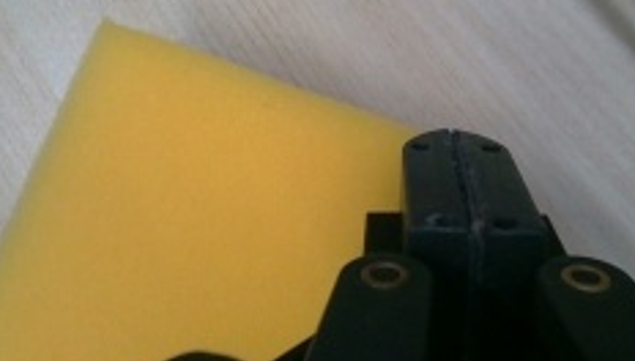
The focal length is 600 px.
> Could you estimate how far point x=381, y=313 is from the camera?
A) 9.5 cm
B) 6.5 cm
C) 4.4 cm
B) 6.5 cm
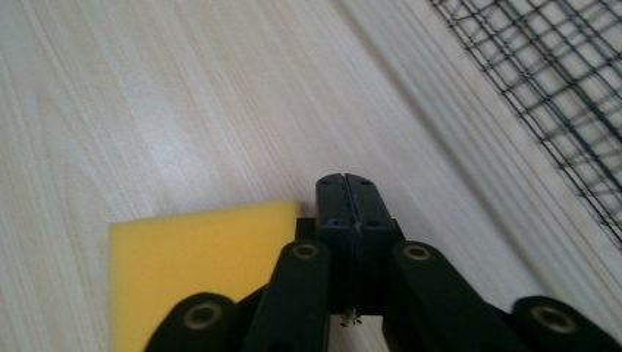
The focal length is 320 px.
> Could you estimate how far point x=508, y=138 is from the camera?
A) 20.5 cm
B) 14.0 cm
B) 14.0 cm
